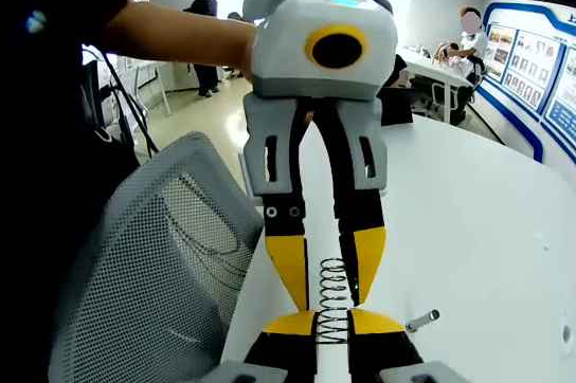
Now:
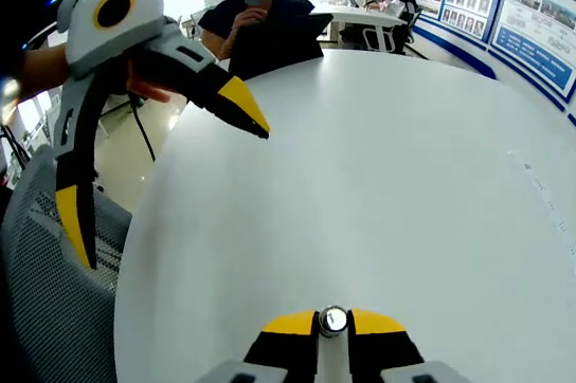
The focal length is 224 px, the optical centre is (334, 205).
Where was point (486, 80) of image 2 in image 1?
[530, 163]
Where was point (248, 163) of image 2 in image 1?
hidden
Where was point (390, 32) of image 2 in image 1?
[456, 90]
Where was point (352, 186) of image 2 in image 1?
[431, 241]
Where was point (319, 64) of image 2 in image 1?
[407, 128]
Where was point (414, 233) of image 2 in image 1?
[462, 277]
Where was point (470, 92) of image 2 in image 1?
[516, 177]
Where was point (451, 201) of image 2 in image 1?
[486, 263]
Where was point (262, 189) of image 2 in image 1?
hidden
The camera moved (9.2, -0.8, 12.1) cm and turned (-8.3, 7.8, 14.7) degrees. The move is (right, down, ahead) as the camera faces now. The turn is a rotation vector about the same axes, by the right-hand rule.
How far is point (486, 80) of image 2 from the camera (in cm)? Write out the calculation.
In image 1: (530, 163)
Lens distortion: too large to triangulate
Estimated depth ≈ 56.0 cm
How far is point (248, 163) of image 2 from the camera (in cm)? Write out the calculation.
In image 1: hidden, so can't triangulate
Estimated depth ≈ 23.4 cm
